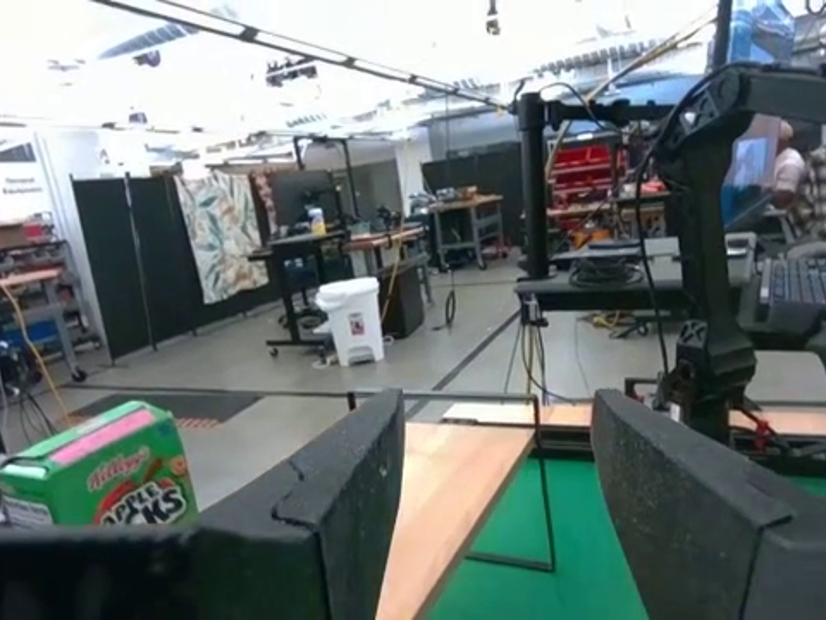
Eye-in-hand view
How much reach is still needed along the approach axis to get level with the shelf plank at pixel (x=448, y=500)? The shelf plank at pixel (x=448, y=500) is 24.3 cm ahead.
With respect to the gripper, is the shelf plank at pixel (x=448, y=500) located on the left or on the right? It's left for the shelf plank at pixel (x=448, y=500).
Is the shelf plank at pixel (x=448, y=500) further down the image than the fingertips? Yes.
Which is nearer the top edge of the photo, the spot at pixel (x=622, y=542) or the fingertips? The fingertips are nearer the top of the photo than the spot at pixel (x=622, y=542).
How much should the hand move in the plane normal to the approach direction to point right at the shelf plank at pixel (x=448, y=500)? In the gripper's frame, pointing the fingers straight at the shelf plank at pixel (x=448, y=500) calls for a shift of 1.2 cm to the left and 21.3 cm down.
